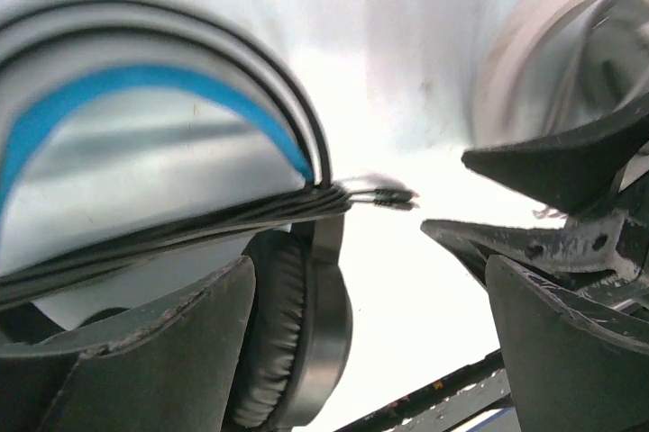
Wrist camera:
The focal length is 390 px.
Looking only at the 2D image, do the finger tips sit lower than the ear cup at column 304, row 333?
No

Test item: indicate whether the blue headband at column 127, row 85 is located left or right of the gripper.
Left

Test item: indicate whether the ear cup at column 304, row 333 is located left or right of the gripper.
Left

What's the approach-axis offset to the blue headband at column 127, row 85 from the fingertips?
91 mm

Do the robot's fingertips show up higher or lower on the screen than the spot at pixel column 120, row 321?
Higher

